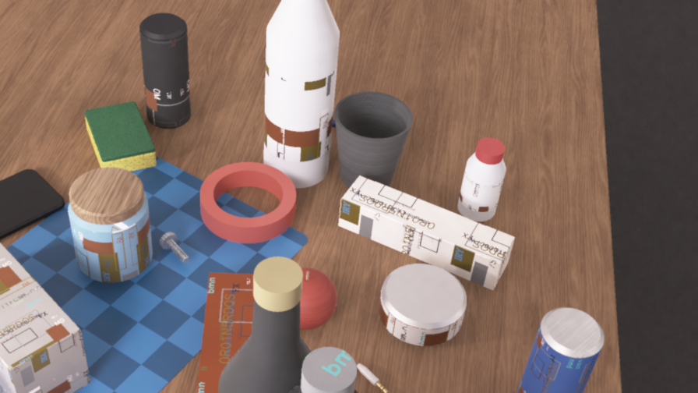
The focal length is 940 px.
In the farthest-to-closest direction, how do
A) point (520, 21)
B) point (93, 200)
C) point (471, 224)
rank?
point (520, 21), point (471, 224), point (93, 200)

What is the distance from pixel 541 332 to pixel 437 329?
14.4cm

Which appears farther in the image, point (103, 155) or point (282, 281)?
point (103, 155)

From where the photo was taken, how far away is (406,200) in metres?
1.01

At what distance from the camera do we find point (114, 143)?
3.479 ft

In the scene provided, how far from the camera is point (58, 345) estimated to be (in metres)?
0.80

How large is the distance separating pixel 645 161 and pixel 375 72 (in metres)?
1.48

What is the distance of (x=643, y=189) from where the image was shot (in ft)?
7.99

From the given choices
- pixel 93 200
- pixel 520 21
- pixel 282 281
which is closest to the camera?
pixel 282 281

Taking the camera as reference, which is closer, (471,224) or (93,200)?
(93,200)

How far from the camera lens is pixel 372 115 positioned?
1084 mm

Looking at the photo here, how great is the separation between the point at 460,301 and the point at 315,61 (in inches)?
11.11

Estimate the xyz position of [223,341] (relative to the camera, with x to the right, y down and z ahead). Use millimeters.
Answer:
(-115, 133, 862)

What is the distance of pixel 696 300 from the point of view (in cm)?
216.4

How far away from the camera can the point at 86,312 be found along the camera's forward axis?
36.14 inches

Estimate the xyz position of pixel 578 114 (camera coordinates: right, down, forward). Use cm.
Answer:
(29.8, -10.7, 122.0)

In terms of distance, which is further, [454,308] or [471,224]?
[471,224]

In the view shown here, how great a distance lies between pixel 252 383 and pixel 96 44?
764 mm

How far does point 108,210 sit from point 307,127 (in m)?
0.24

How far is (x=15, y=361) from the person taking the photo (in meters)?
0.78

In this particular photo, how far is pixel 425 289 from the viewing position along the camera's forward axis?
0.93m

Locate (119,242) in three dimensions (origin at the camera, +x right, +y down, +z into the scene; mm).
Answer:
(-221, 44, 905)

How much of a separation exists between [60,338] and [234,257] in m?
0.23
